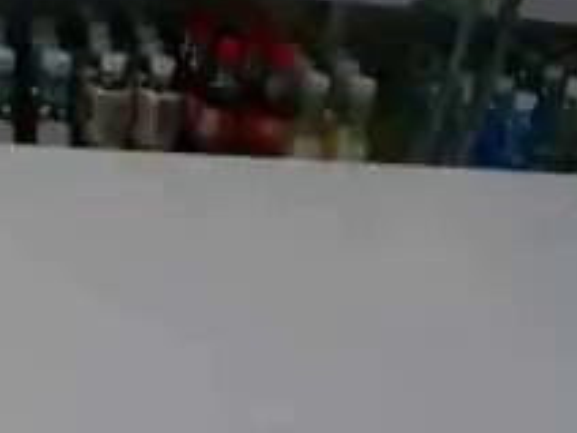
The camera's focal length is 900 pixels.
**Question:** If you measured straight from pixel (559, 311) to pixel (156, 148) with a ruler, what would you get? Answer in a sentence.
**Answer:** A string stretched from pixel (559, 311) to pixel (156, 148) would measure 0.90 meters.

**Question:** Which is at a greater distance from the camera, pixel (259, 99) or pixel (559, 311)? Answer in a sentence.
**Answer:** Between pixel (259, 99) and pixel (559, 311), the one lying at greater depth is pixel (259, 99).

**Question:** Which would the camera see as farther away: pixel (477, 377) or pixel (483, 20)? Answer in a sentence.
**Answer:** Given pixel (477, 377) and pixel (483, 20), the farther one from the lens is pixel (483, 20).

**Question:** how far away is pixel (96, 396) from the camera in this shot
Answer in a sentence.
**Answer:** Looking through the camera, pixel (96, 396) is about 0.27 meters away.

